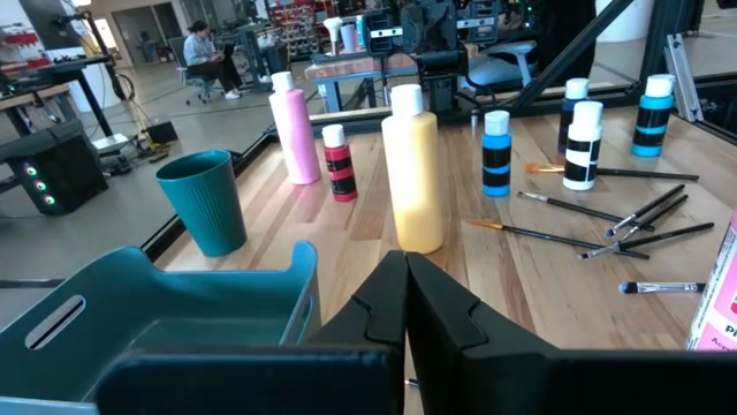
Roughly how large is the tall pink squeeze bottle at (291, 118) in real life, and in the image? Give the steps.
Physical span ≈ 16.4 cm
Endpoints: (281, 73), (306, 184)
Apparent span = sqrt((306 - 281)^2 + (184 - 73)^2) = 114 px
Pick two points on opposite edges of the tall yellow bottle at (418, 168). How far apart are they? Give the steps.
Physical span ≈ 4.7 cm
Endpoints: (388, 172), (438, 166)
Apparent span = sqrt((438 - 388)^2 + (172 - 166)^2) = 50 px
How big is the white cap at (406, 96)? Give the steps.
Physical span ≈ 2.6 cm
Endpoints: (405, 84), (408, 115)
Apparent span = sqrt((408 - 405)^2 + (115 - 84)^2) = 31 px
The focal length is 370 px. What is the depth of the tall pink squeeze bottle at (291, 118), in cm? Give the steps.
Depth = focal length * physical span / apparent span = 370 * 16.4 / 114 = 53.2 cm
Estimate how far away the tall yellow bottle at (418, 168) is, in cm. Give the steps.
Depth = focal length * physical span / apparent span = 370 * 4.7 / 50 = 34.8 cm
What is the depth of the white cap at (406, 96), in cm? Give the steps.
Depth = focal length * physical span / apparent span = 370 * 2.6 / 31 = 31.0 cm
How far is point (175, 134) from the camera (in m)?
4.469
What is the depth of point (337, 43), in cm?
202.8
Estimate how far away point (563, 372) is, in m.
0.035
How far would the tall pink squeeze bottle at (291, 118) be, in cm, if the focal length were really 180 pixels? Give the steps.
Depth = focal length * physical span / apparent span = 180 * 16.4 / 114 = 25.9 cm
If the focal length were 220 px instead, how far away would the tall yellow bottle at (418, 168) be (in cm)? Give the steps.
Depth = focal length * physical span / apparent span = 220 * 4.7 / 50 = 20.7 cm
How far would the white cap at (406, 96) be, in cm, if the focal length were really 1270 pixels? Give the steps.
Depth = focal length * physical span / apparent span = 1270 * 2.6 / 31 = 106.5 cm
